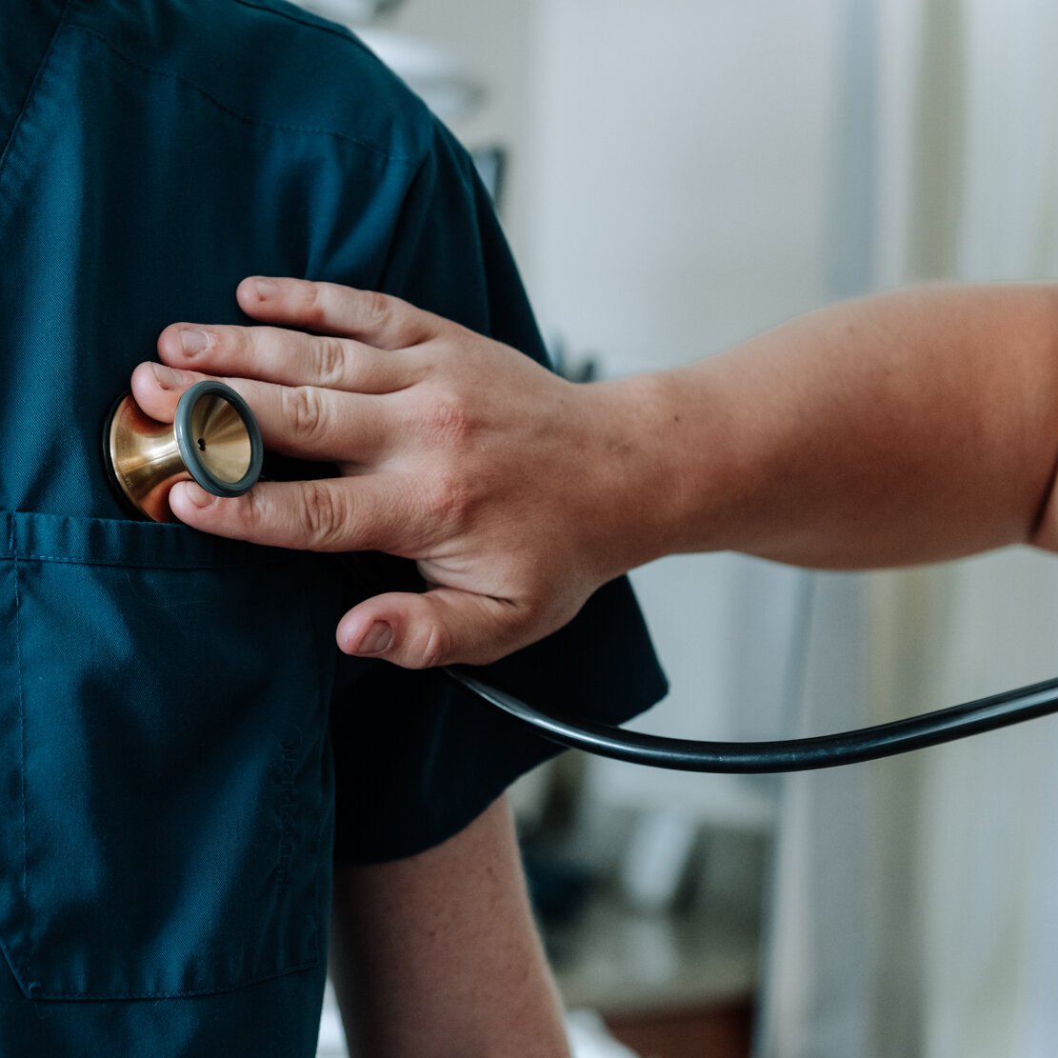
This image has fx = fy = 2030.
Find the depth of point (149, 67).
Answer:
Estimated at 717 mm.
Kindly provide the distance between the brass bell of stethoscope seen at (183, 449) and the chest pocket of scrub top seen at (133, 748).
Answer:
It's about 101 mm.
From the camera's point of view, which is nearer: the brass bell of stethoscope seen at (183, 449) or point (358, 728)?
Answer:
The brass bell of stethoscope seen at (183, 449) is closer.
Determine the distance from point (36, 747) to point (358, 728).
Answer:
About 168 mm apart.
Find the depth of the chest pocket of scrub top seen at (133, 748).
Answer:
Looks like 657 mm.
